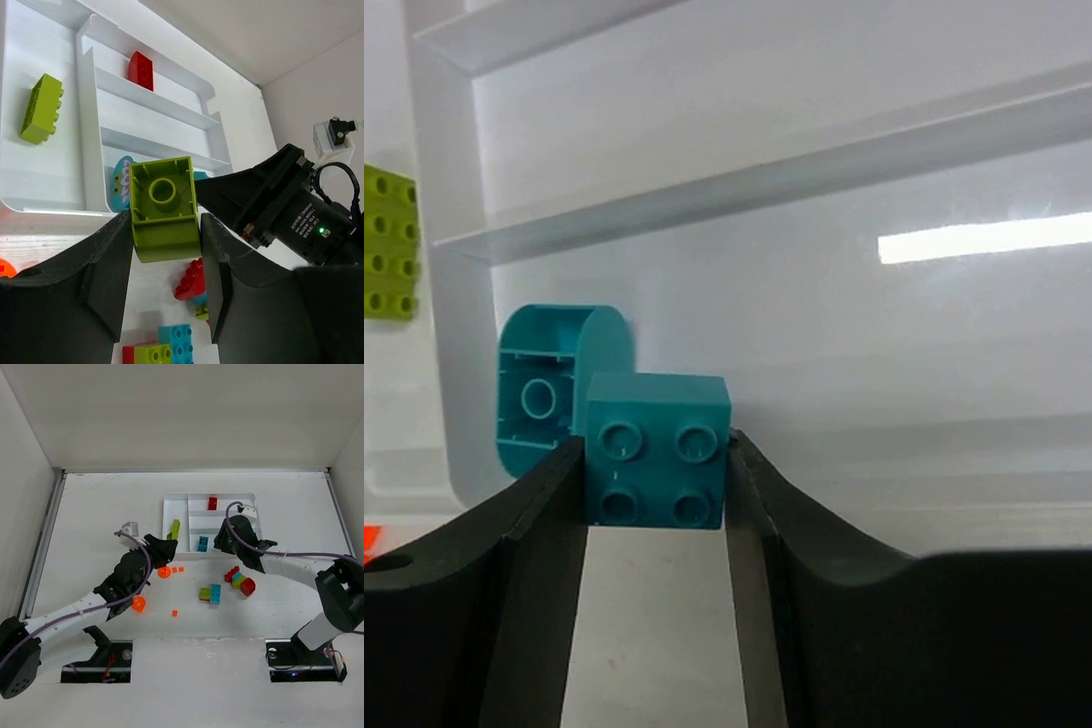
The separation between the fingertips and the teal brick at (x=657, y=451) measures 2 cm.
